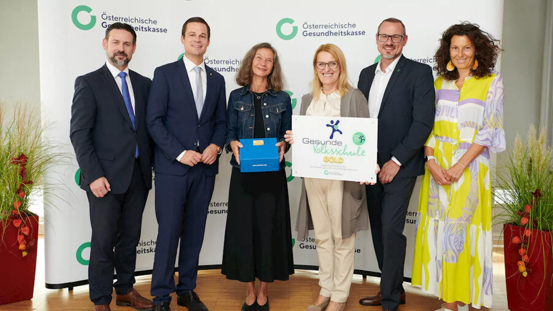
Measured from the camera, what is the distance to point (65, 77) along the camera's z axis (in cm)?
365

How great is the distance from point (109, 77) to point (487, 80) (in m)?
2.65

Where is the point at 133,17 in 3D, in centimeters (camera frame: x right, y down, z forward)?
(-128, -124, 393)

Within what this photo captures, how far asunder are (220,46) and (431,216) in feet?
8.08

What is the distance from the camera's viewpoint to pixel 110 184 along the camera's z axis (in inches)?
121

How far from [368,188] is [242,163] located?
43.0 inches

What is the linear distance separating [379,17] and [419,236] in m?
2.02

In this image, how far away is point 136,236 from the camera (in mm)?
3357

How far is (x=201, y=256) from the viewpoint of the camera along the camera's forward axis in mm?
4301

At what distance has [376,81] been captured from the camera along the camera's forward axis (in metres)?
3.32

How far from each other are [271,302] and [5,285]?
2099mm

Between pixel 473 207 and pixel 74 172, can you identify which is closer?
pixel 473 207

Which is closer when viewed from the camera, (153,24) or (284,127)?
(284,127)

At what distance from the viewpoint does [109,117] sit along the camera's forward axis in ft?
10.2

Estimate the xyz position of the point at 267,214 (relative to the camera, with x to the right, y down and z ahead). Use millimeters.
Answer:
(-67, 425, 3164)

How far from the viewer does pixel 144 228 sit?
4.07m

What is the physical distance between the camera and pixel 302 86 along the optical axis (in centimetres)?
422

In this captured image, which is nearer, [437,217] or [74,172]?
[437,217]

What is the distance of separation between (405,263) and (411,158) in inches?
49.6

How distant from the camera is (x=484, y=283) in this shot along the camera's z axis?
3.07 metres

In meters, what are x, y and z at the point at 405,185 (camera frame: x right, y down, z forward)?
(0.94, 0.21, 3.17)
